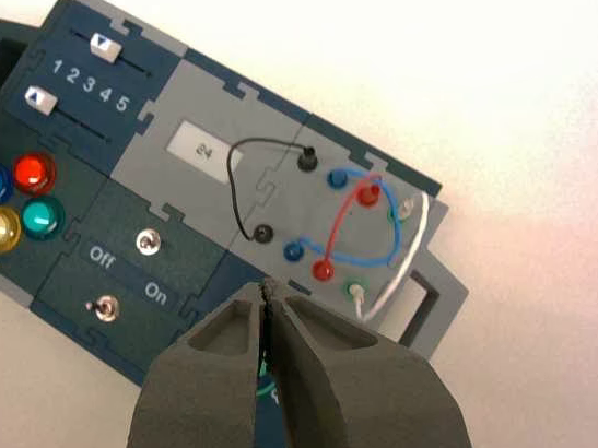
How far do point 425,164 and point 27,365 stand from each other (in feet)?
1.279

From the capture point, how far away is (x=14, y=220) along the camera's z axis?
0.309m

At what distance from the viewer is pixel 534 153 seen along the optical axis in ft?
1.338

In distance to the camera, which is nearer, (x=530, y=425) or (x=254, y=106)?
(x=254, y=106)

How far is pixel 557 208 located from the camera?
405mm

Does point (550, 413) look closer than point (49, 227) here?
No

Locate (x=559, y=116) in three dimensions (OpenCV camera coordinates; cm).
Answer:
(21.2, -8.9, 41.0)

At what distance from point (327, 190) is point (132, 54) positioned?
0.566ft

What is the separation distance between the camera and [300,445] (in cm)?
10.7

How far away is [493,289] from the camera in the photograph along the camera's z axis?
40.0 cm

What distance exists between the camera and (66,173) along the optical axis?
1.034 ft

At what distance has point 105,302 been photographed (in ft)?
0.996

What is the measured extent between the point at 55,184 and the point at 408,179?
24.6cm

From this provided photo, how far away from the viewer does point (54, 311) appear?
308 mm

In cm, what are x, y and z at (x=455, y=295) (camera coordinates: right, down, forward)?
(9.8, 4.6, 31.3)

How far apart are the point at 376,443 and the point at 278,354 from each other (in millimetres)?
52

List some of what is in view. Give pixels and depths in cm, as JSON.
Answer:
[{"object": "twin toggle", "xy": [104, 305], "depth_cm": 30.4}, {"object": "top switch", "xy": [150, 239], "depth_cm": 31.2}]
